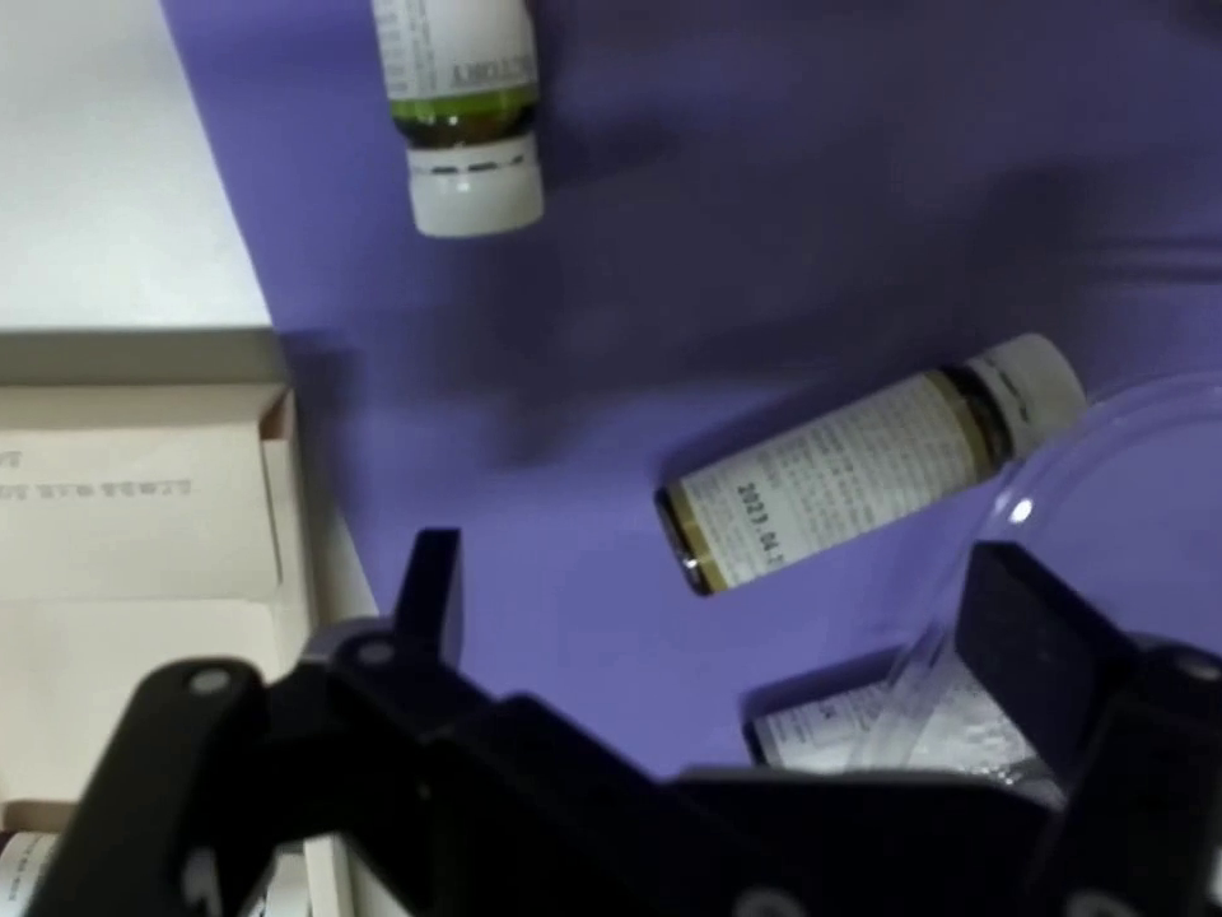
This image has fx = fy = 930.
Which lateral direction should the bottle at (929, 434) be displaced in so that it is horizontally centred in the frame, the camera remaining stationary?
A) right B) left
B
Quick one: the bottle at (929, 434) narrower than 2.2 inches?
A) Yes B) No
A
